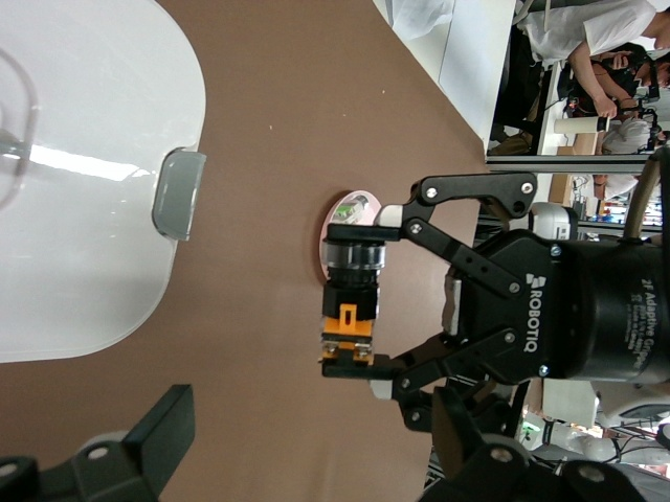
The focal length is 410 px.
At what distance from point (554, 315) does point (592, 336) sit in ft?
0.067

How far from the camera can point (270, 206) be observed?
560mm

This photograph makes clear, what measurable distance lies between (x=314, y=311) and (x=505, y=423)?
47.2cm

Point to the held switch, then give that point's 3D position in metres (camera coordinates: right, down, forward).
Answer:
(352, 303), at (0.007, 0.024, 0.203)

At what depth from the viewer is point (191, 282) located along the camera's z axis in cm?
47.7

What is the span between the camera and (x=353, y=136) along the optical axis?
68.5cm

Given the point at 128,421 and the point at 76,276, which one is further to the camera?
the point at 128,421

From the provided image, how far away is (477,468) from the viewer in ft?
0.325

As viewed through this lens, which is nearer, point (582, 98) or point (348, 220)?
point (348, 220)

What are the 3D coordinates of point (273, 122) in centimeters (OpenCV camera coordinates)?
(-8.7, -17.8, 54.3)

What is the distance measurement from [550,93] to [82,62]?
2037mm

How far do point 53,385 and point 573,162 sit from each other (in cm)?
113.5

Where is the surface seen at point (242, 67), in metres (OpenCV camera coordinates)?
(-0.117, -0.230, 0.492)

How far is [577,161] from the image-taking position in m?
1.014

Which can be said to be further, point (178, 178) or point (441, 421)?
point (178, 178)

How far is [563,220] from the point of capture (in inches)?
8.94

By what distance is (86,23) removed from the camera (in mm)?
231

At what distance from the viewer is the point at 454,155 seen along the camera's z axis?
39.96 inches
